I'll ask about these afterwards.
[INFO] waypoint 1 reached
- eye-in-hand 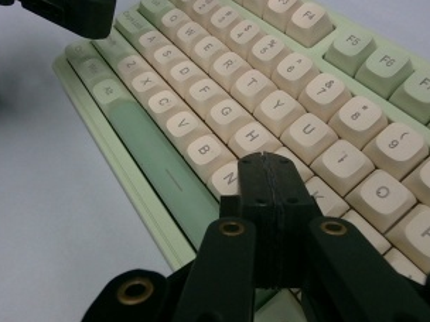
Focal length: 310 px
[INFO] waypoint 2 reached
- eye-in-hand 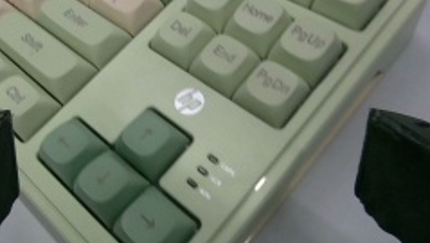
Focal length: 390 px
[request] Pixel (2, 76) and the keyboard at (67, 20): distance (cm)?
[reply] Roughly 3.3 centimeters.
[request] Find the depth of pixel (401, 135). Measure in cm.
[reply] Maybe 8.6 centimeters.
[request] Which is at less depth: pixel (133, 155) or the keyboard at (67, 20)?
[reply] Pixel (133, 155) is closest.
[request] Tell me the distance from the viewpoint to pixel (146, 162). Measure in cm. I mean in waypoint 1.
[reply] About 14.1 centimeters from the camera.
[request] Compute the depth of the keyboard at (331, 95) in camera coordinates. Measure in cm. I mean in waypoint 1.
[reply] That's 12.8 centimeters.
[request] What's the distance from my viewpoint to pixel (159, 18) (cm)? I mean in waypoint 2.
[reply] Depth: 14.8 centimeters.
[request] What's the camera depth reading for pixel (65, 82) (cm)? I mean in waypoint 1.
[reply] That's 19.2 centimeters.
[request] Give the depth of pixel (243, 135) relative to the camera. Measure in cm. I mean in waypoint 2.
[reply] Pixel (243, 135) sits about 12.5 centimeters away.
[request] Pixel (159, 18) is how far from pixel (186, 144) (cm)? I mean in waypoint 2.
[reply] It's about 5.4 centimeters.
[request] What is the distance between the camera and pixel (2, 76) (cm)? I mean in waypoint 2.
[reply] Maybe 13.4 centimeters.
